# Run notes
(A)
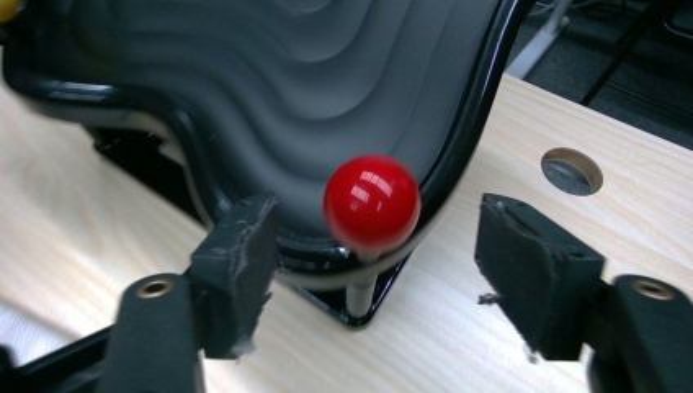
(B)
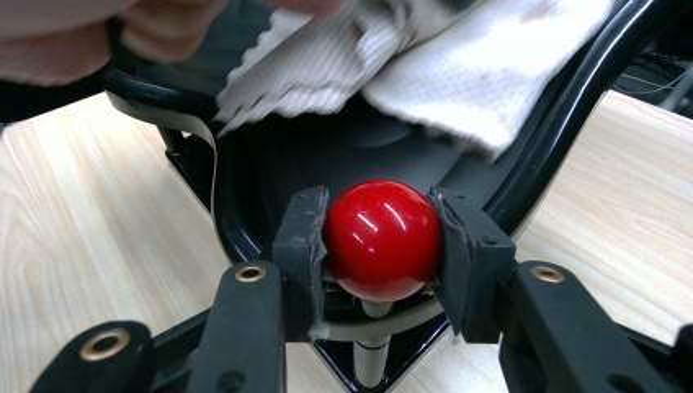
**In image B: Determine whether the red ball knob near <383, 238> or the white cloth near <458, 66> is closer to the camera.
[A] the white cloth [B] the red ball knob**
B

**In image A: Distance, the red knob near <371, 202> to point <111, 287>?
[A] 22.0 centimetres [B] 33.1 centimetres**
A

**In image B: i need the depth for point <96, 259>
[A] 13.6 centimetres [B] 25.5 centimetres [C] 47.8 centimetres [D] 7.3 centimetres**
B

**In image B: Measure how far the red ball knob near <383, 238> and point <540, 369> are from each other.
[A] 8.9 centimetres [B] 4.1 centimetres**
B

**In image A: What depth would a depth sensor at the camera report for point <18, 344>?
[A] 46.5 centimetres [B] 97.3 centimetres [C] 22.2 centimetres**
C

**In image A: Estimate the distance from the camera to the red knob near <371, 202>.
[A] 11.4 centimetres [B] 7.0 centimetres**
A

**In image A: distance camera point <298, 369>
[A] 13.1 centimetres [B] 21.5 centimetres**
B

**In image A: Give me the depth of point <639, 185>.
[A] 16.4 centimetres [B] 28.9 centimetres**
B

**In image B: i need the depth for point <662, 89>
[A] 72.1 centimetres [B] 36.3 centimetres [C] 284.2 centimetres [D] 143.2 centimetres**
D

